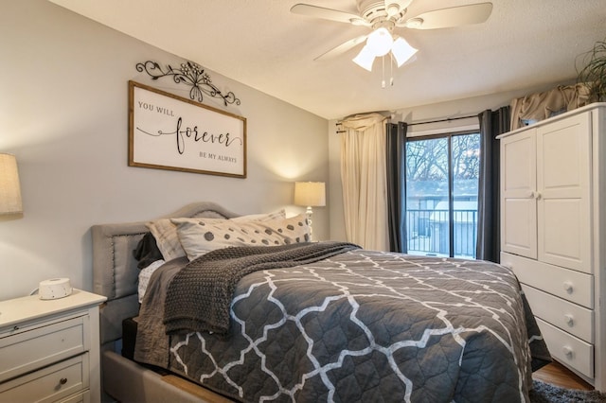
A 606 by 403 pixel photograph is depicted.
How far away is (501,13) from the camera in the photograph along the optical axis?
197cm

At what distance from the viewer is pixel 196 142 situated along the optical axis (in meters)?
2.61

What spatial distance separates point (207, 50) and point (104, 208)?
4.43 feet

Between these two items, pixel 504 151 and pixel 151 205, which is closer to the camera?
pixel 151 205

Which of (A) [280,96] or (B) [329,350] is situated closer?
(B) [329,350]

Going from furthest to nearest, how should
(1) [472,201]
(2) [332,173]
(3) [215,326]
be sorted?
(2) [332,173] > (1) [472,201] > (3) [215,326]

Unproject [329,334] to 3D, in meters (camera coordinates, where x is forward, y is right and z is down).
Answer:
(1.19, 0.10, 0.49)

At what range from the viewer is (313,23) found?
205cm

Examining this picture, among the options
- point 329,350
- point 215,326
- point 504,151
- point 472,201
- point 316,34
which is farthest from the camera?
point 472,201

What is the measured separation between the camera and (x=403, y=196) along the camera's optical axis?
396 cm

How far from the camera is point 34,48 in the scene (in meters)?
1.76

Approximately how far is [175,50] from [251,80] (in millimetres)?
773

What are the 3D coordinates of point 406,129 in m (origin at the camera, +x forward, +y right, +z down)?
(3.97, 1.28, -0.89)

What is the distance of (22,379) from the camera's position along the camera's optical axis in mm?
1349

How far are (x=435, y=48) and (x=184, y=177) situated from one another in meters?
2.15

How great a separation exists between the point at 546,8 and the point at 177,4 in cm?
217

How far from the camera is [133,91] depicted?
2.19 m

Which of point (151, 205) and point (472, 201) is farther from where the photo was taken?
point (472, 201)

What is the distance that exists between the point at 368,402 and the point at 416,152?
3.47 m

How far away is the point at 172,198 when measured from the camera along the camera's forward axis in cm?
245

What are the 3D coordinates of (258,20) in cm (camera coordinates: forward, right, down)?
(202, -28, -114)

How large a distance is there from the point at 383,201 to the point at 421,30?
2.19 m

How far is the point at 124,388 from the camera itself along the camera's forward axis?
1.77 meters
